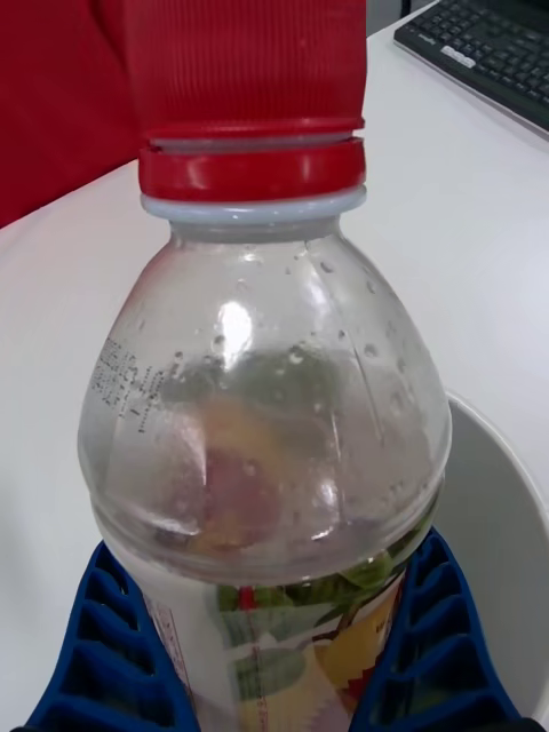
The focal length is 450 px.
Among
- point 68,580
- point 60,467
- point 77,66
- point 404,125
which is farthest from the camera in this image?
point 404,125

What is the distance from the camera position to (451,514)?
0.979 ft

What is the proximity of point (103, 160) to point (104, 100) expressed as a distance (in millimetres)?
81

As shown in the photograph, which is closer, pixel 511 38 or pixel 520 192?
pixel 520 192

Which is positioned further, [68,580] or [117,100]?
[117,100]

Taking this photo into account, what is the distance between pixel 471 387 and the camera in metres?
0.479

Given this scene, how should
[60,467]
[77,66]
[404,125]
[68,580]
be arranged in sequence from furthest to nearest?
[404,125]
[77,66]
[60,467]
[68,580]

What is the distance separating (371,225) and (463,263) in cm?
12.2

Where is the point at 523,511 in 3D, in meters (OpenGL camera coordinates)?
(0.128, -0.072, -0.225)

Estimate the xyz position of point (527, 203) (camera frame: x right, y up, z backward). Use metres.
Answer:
(0.322, 0.208, -0.556)

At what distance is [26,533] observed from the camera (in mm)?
459

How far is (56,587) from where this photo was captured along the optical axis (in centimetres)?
43.6

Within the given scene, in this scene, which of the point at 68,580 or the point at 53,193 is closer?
the point at 68,580

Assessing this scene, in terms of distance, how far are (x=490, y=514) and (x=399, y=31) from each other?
29.36 inches

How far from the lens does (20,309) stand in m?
0.575

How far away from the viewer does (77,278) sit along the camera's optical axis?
1.919ft

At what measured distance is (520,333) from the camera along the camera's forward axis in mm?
495

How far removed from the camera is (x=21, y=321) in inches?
22.32

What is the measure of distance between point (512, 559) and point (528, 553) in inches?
0.70

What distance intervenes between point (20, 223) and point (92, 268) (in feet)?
0.502

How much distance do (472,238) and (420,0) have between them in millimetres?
806

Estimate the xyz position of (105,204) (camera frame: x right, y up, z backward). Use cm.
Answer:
(-23.1, 23.3, -63.0)

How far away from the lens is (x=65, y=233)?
24.32 inches
